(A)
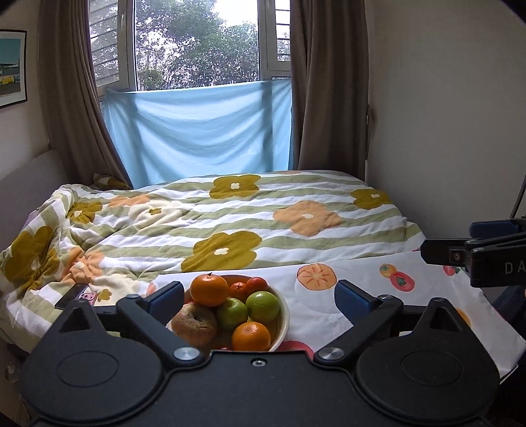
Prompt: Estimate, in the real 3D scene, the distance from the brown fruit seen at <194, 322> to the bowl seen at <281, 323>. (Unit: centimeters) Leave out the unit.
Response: 13.7

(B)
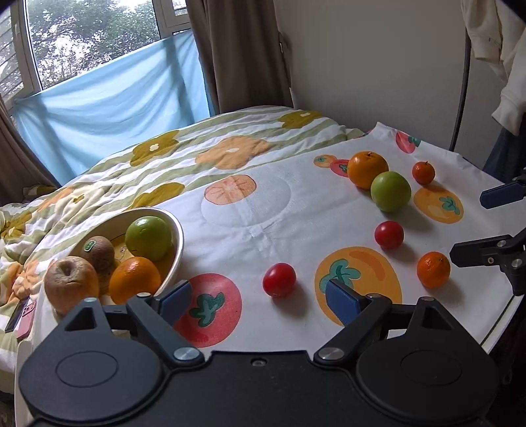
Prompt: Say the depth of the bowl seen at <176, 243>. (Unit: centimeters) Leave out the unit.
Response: 26.8

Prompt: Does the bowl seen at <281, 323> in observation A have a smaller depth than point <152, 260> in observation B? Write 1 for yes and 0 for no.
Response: 0

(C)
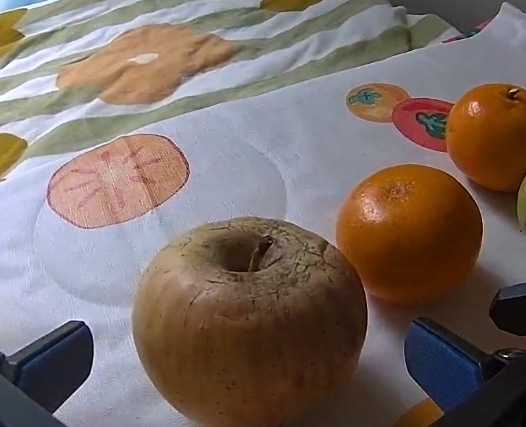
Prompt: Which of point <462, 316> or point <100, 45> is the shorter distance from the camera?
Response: point <462, 316>

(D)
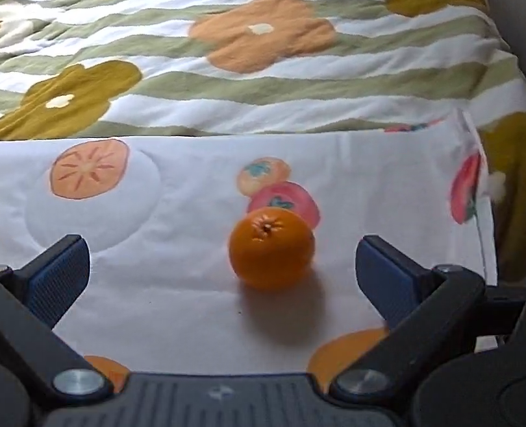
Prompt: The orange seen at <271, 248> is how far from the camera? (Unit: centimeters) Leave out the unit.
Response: 32.4

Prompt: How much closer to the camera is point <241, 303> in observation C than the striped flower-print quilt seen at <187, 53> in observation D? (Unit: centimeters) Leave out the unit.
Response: 75.7

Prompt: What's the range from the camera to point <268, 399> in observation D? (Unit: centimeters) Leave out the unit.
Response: 5.8

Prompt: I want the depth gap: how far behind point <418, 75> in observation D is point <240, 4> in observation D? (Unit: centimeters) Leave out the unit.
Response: 21.7

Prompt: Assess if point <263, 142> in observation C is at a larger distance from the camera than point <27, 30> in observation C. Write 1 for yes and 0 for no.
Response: 0

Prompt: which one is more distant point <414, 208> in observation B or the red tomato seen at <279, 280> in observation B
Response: point <414, 208> in observation B

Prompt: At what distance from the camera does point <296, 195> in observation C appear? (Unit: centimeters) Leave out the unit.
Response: 25.9

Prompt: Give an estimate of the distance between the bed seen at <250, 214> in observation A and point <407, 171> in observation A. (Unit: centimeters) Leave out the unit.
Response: 89.4

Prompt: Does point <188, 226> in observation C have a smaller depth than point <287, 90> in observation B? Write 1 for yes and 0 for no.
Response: 1

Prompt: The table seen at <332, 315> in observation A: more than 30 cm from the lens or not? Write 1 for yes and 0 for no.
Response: 1

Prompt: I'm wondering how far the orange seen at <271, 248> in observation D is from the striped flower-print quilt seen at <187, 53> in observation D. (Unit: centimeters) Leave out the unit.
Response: 65.1

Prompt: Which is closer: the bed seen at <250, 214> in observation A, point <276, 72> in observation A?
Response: bed seen at <250, 214> in observation A

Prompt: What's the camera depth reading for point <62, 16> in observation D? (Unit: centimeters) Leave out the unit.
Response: 106.1

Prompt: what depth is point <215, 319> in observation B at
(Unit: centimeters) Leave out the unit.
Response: 21.8

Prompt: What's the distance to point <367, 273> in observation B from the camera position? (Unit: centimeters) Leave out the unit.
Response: 22.9

